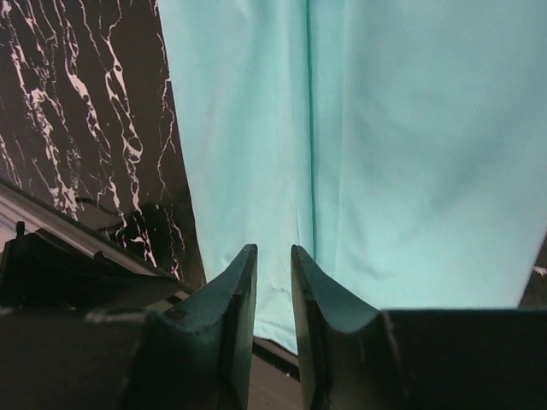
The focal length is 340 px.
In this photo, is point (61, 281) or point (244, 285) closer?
point (244, 285)

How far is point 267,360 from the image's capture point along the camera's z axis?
325 mm

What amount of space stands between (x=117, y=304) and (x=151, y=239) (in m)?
0.084

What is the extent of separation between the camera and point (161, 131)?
0.878 ft

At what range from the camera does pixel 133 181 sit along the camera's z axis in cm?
31.5

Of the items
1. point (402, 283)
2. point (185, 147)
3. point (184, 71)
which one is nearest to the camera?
point (402, 283)

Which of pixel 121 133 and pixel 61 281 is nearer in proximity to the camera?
pixel 61 281

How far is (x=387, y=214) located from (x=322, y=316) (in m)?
0.135

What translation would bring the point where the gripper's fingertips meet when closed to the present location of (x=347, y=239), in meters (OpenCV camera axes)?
(0.047, 0.001, 0.068)

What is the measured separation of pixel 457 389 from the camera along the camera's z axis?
1.16 inches

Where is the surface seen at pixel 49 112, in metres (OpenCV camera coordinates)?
(-0.236, -0.100, 0.343)

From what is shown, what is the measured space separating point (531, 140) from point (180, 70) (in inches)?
8.20

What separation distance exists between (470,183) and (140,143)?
0.817 feet

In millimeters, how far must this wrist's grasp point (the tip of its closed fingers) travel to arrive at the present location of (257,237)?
112

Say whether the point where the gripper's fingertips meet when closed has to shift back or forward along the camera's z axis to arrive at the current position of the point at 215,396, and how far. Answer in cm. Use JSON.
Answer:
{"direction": "back", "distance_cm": 7.8}

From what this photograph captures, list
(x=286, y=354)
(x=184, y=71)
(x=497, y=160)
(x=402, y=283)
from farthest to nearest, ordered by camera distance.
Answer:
(x=286, y=354)
(x=184, y=71)
(x=402, y=283)
(x=497, y=160)

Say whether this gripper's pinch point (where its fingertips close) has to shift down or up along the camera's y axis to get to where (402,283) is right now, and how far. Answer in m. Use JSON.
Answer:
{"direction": "down", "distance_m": 0.027}

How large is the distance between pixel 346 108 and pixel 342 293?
121 millimetres

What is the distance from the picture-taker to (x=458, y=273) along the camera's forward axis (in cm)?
18.8

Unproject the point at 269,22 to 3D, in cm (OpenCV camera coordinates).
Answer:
(-0.4, -10.3, 18.4)

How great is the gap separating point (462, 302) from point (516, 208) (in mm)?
64

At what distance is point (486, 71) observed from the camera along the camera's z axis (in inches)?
5.65

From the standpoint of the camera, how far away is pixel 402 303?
215mm

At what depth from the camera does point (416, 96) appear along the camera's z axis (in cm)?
16.2

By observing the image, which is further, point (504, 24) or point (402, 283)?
point (402, 283)

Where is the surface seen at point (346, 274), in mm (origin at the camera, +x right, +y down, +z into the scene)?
(48, 45, 229)

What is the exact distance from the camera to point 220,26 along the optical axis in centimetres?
20.1
